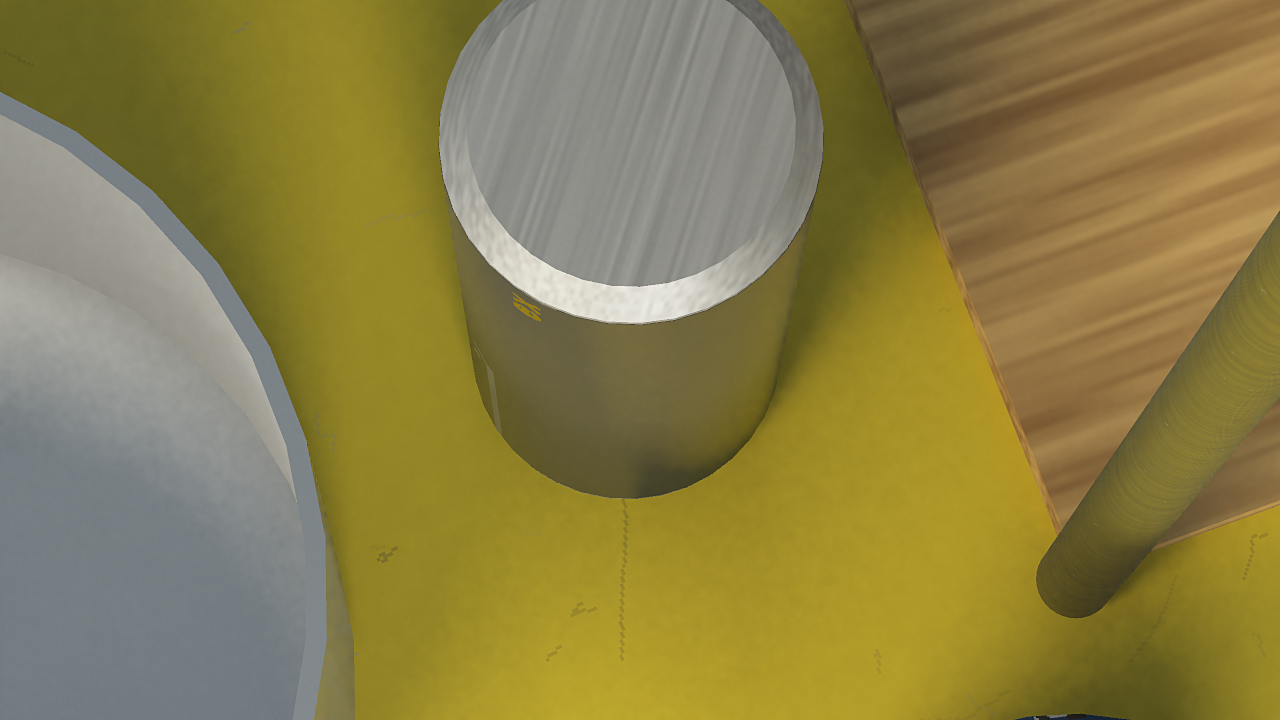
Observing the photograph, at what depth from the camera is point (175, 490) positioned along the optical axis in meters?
0.605

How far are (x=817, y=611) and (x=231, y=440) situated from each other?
10.4 cm

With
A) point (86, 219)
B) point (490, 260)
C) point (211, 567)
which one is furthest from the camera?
point (211, 567)

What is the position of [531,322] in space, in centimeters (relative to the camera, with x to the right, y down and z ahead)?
(-1.5, -0.5, 49.9)

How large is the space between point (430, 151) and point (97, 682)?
0.358ft

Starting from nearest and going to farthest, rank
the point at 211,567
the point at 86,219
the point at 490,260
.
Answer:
the point at 490,260 → the point at 86,219 → the point at 211,567

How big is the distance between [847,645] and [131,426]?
0.420ft

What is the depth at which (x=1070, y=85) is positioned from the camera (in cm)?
61.9

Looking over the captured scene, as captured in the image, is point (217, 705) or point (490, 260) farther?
point (217, 705)

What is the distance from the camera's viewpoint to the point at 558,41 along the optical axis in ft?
1.598

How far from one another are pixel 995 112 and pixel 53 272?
166 millimetres

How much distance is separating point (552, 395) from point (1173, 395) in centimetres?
11.4

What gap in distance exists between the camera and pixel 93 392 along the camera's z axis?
608mm

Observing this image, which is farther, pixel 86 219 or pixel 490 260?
pixel 86 219

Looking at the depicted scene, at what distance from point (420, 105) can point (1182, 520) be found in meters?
0.151

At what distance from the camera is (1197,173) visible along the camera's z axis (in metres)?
0.616

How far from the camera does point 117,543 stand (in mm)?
602

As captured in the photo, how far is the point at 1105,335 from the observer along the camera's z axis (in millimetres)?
609

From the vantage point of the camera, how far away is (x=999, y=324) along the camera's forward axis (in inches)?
23.99

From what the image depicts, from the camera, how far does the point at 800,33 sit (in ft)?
2.062

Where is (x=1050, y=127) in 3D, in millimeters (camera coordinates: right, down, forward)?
(71, -40, 618)

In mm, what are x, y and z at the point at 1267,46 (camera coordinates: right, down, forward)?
(110, -55, 621)
